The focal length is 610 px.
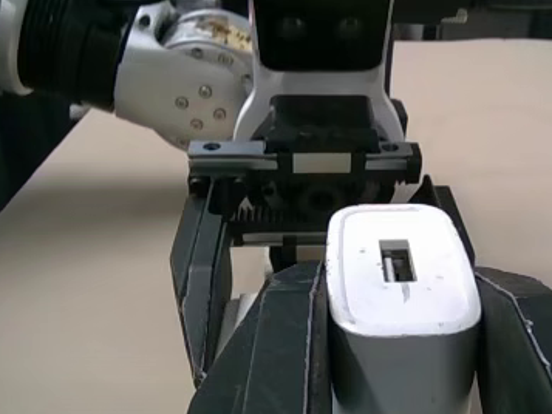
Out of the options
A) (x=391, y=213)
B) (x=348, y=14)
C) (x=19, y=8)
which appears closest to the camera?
(x=391, y=213)

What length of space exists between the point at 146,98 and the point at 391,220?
19.8cm

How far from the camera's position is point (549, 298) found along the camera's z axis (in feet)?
0.245

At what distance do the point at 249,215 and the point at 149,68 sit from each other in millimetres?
113

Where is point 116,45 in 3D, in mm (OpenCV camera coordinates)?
(-67, -69, 272)

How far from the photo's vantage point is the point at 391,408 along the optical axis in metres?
0.086

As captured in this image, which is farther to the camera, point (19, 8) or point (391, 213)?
point (19, 8)

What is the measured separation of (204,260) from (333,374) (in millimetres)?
83

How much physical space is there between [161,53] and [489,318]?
0.218 metres

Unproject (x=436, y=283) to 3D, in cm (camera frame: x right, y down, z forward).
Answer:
(2.4, 1.1, 8.8)

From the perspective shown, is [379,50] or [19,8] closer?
[379,50]

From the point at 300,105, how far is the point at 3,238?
7.90 inches

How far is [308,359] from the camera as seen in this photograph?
0.067m

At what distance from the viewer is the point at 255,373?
6.6 cm

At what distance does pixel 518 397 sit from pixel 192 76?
22.6cm

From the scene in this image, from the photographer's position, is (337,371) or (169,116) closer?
(337,371)

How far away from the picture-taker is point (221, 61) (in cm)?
26.7

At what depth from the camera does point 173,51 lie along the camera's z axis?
268 millimetres

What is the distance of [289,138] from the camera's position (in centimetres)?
17.7

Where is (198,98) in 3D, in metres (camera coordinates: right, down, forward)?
(-0.033, -0.048, 0.274)

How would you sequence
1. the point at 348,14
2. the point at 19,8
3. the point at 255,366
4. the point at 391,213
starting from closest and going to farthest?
the point at 255,366
the point at 391,213
the point at 348,14
the point at 19,8

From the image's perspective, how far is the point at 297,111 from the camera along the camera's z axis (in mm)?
186

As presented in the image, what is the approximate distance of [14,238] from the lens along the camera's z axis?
0.321 metres
